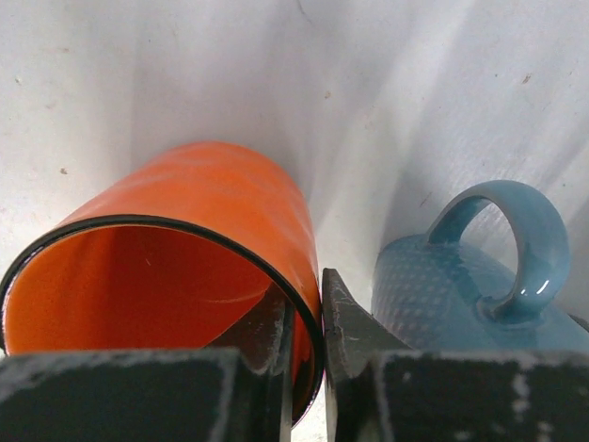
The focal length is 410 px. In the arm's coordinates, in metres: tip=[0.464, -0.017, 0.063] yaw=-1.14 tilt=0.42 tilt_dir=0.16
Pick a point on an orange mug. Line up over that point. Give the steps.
Orange mug: pixel (163, 259)
Going straight down, the gripper lands at: (305, 229)
Gap right in the picture: about -0.063 m
Gap up in the picture: about -0.007 m
Picture right, in the arm's axes = (cos(yaw), sin(yaw)) = (cos(-1.14), sin(-1.14)) = (0.418, -0.909)
Picture up, in the arm's axes = (-sin(yaw), cos(yaw)) = (0.909, 0.418)
Move = gap right * picture right + gap up * picture up = -0.063 * (0.418, -0.909) + (-0.007) * (0.909, 0.418) = (-0.033, 0.054) m
New position = tip + move = (0.464, -0.017) + (-0.033, 0.054) = (0.431, 0.037) m
Length of the move = sqrt((-0.033)^2 + 0.054^2) = 0.063 m
Lined up before the move (within 0.02 m)? 0.063 >= 0.02, so no
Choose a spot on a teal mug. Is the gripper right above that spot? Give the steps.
Teal mug: pixel (453, 303)
Going straight down, the gripper lands at: (305, 229)
Gap right in the picture: about 0.047 m
Gap up in the picture: about -0.003 m
Picture right, in the arm's axes = (cos(yaw), sin(yaw)) = (cos(-1.14), sin(-1.14)) = (0.418, -0.909)
Picture up, in the arm's axes = (-sin(yaw), cos(yaw)) = (0.909, 0.418)
Move = gap right * picture right + gap up * picture up = 0.047 * (0.418, -0.909) + (-0.003) * (0.909, 0.418) = (0.017, -0.044) m
New position = tip + move = (0.464, -0.017) + (0.017, -0.044) = (0.481, -0.061) m
Length of the move = sqrt(0.017^2 + (-0.044)^2) = 0.047 m
Lined up (within 0.02 m)? 0.047 >= 0.02, so no
